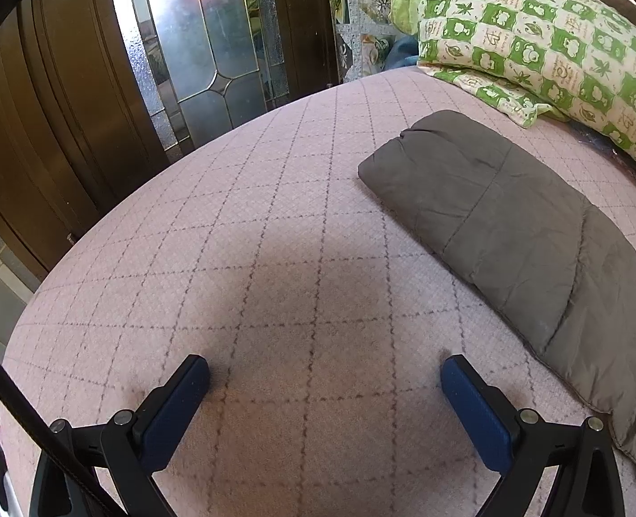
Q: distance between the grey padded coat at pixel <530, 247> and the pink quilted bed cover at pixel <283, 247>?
13.3 cm
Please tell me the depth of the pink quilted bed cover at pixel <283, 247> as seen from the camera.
14.7 cm
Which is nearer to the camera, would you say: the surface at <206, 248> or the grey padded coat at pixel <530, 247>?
The grey padded coat at pixel <530, 247>
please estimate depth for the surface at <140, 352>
11.2 cm
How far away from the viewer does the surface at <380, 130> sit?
22.6 cm
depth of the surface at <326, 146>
21.5 cm
